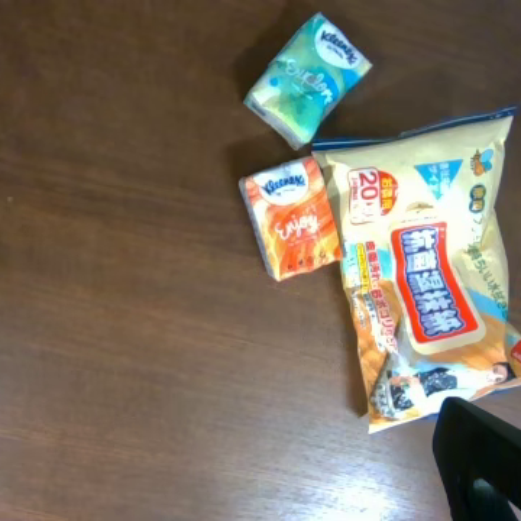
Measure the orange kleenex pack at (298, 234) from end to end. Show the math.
Real size ≈ 7.6 cm
Edge pixels: (276, 166), (310, 271)
Apparent size = √((310 − 276)² + (271 − 166)²) = 110 px
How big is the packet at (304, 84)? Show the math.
Real size ≈ 7.6 cm
Edge pixels: (271, 125), (344, 37)
Apparent size = √((344 − 271)² + (125 − 37)²) = 114 px
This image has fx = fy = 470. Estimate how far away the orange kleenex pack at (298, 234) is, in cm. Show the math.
Distance = focal length × real size / apparent size = 470 × 7.6 / 110 = 32.5 cm
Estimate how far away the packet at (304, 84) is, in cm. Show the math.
Distance = focal length × real size / apparent size = 470 × 7.6 / 114 = 31.3 cm
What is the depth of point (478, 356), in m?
0.319
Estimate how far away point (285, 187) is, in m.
0.318
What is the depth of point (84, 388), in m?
0.341
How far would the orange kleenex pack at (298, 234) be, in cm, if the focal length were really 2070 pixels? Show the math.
Distance = focal length × real size / apparent size = 2070 × 7.6 / 110 = 143.0 cm
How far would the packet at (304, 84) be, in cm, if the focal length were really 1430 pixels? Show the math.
Distance = focal length × real size / apparent size = 1430 × 7.6 / 114 = 95.3 cm
